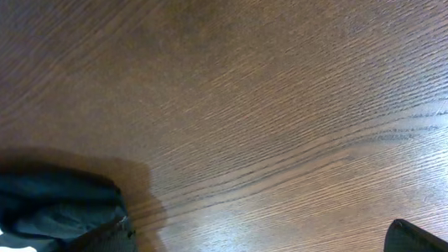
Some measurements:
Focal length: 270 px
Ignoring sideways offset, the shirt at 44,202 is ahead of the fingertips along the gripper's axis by 6 in.
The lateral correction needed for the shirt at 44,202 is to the left.
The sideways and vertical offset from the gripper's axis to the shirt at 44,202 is 9 in to the left and 5 in down.
